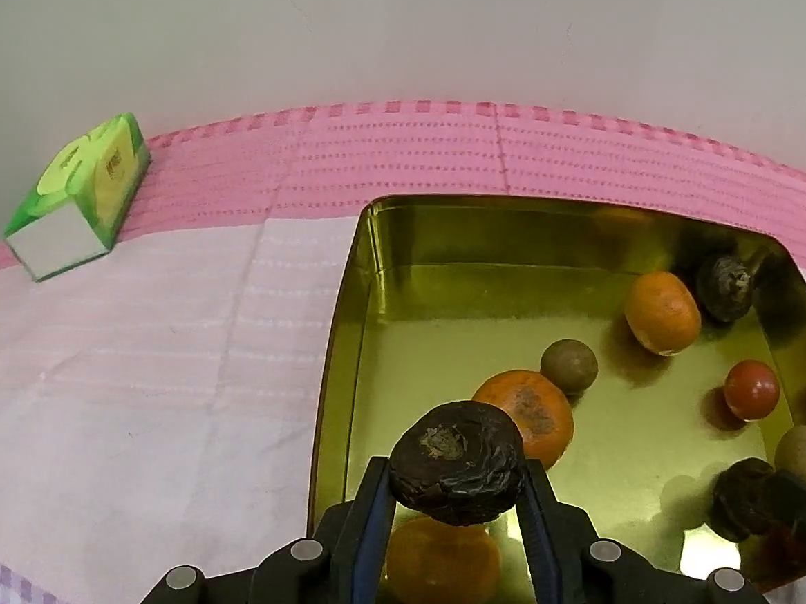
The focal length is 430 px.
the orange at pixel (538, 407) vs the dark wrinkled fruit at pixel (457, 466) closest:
the dark wrinkled fruit
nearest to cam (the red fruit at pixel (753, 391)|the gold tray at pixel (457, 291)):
the red fruit
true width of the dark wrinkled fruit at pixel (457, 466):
35 mm
